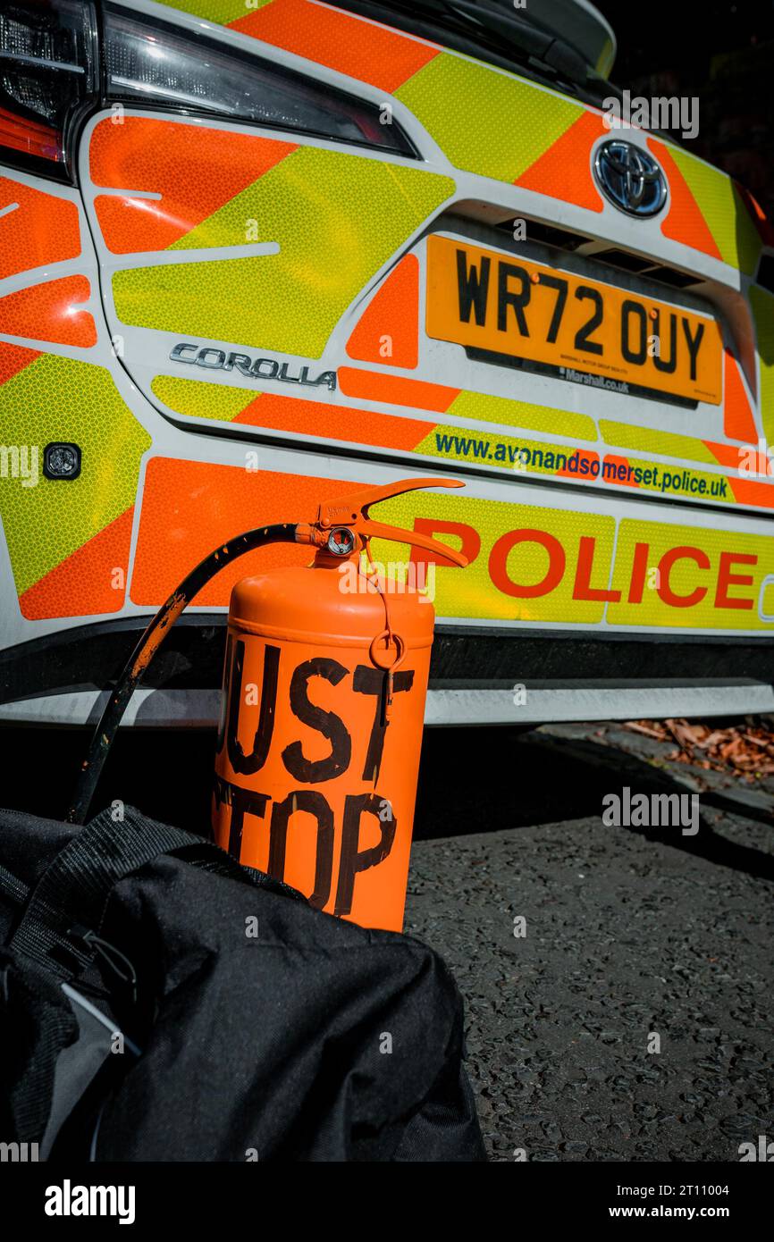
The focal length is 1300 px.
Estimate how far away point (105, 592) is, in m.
1.09
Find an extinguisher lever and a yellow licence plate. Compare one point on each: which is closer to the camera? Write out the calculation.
Extinguisher lever: pixel (379, 529), depth ≈ 112.6 cm
Yellow licence plate: pixel (570, 321), depth ≈ 131.1 cm
Comparison: 112.6 < 131.1
Closer to the camera: extinguisher lever
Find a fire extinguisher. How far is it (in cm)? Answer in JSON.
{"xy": [315, 709], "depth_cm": 109.3}
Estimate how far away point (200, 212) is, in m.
1.10
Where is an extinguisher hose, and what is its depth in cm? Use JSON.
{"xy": [152, 647], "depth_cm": 110.1}
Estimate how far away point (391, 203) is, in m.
1.18
